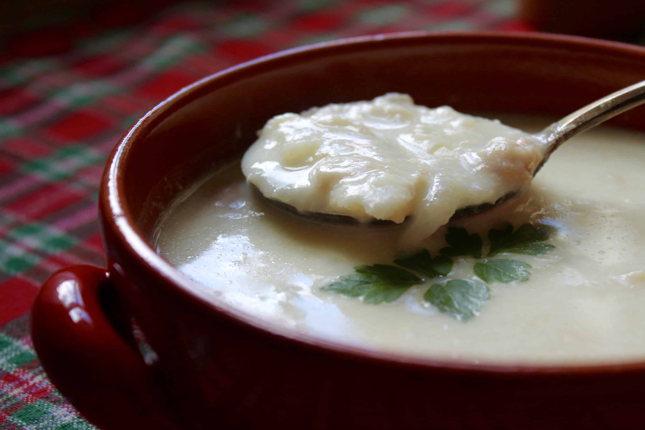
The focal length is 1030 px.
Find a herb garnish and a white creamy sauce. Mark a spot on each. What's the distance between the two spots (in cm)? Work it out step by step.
Herb garnish: at (442, 264), depth: about 21.9 cm
White creamy sauce: at (389, 162), depth: about 23.0 cm
Difference across the image: about 2.5 cm
Depth difference = 23.0 - 21.9 = 1.1 cm
Distance = sqrt(difference across the image^2 + depth difference^2) = sqrt(2.5^2 + 1.1^2) = 2.7 cm
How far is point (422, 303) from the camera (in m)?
0.21
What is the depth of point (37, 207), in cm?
31.0
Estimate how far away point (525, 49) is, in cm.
29.0
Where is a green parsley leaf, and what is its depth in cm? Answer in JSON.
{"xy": [374, 282], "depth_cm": 21.3}
